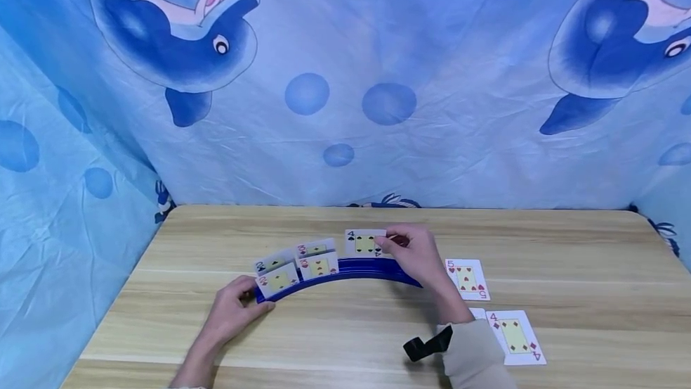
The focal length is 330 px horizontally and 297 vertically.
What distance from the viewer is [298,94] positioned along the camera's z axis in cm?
53.1

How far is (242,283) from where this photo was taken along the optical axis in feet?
1.72

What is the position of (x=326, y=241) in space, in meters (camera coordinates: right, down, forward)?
(-0.031, 0.084, 0.524)

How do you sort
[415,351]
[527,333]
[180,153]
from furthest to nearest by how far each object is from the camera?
[180,153] > [527,333] > [415,351]

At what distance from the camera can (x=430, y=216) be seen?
68.3 centimetres

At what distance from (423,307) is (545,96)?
0.42m

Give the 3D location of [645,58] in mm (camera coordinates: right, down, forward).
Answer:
(415, -208, 456)

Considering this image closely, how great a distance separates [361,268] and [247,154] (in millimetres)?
319

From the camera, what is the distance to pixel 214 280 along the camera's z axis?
57.9 cm

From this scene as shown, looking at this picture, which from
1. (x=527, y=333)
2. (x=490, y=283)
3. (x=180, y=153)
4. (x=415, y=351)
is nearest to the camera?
(x=415, y=351)

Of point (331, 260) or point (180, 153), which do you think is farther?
point (180, 153)

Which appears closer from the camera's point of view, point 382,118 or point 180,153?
point 382,118

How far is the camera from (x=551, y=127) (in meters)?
0.54

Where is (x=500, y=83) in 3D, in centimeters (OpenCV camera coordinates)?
(23.4, -18.5, 49.7)

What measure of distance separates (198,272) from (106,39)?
0.43 m

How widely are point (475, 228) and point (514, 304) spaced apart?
169mm

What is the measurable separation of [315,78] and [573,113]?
1.346ft

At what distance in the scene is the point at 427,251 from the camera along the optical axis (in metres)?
0.45

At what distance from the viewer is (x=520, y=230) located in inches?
24.94

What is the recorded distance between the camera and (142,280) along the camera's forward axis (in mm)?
585

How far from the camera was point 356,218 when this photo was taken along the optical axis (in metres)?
0.71

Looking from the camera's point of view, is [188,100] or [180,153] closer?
[188,100]

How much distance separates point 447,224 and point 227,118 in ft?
1.54
